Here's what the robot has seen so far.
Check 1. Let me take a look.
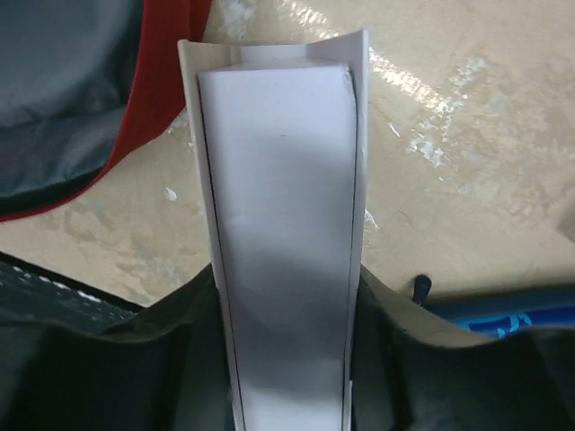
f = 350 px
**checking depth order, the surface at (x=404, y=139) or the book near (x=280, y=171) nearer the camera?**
The book near (x=280, y=171).

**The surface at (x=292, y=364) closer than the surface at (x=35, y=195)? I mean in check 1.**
Yes.

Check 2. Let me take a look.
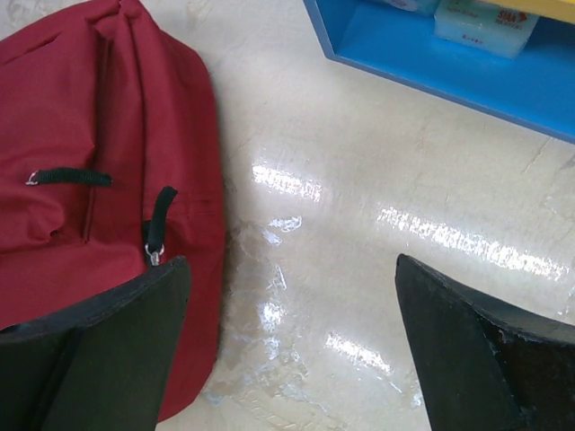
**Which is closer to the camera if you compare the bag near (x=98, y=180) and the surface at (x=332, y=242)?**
The bag near (x=98, y=180).

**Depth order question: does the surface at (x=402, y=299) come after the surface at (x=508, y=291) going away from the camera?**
No.

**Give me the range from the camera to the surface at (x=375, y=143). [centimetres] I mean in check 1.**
About 25.1cm.

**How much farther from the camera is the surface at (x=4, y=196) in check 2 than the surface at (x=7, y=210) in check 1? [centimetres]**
4.7cm.

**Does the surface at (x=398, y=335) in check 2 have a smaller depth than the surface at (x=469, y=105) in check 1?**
No.

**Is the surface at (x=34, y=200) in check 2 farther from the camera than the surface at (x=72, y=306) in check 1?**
No.

